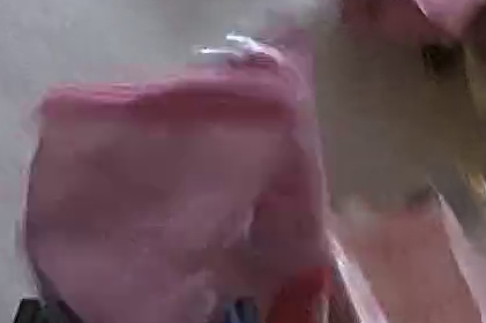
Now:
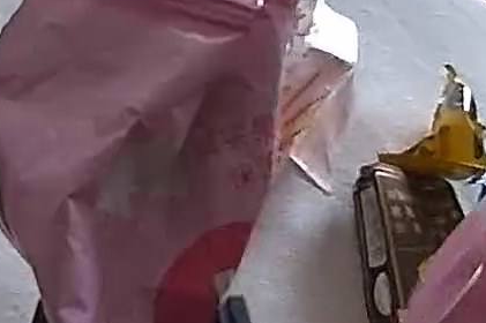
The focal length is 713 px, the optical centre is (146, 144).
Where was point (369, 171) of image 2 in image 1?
out of view
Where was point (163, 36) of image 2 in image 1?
moved
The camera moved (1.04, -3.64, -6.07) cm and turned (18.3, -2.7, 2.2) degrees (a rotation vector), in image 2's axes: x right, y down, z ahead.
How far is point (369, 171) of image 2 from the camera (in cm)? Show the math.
Same point in image 1: out of view, so can't triangulate
Estimated depth ≈ 29.4 cm
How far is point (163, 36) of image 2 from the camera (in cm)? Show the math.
Same point in image 1: it moved, so can't triangulate
Estimated depth ≈ 11.6 cm
